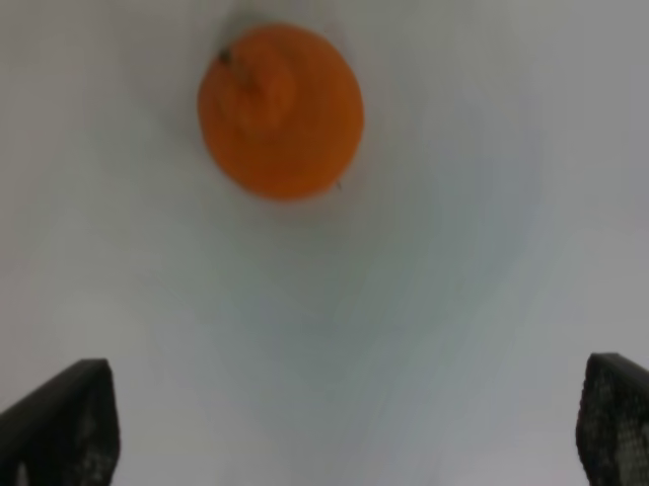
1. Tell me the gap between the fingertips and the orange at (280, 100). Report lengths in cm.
about 17.2 cm
